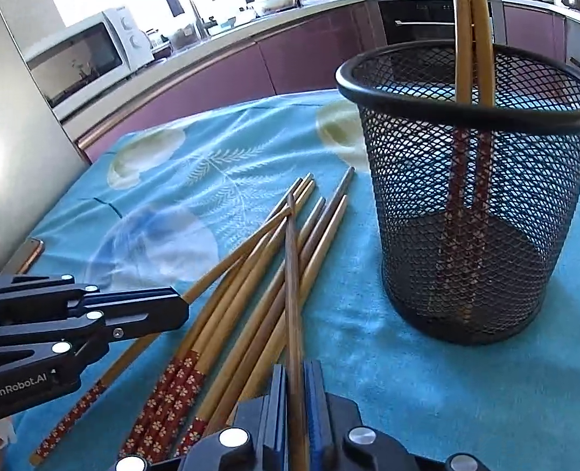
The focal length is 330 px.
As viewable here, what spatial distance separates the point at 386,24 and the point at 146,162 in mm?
2153

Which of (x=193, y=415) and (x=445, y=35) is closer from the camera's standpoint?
(x=193, y=415)

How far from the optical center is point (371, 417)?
104mm

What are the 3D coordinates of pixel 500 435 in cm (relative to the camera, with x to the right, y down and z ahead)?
(7.4, 6.6, 8.2)

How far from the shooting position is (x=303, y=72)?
129.1cm

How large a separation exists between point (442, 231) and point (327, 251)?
85 millimetres

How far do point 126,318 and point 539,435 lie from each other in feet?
0.58

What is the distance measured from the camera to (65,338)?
104 mm

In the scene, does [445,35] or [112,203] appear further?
[445,35]

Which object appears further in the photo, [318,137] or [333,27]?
[333,27]

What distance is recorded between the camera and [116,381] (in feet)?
0.48

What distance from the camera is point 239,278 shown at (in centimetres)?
17.1

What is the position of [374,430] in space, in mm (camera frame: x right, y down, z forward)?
(22, 50, 72)

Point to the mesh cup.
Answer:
[472,201]

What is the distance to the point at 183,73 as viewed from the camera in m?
0.77

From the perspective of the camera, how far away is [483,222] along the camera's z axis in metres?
0.08

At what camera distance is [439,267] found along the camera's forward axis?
101 millimetres

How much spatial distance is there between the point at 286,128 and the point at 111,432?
0.879 feet
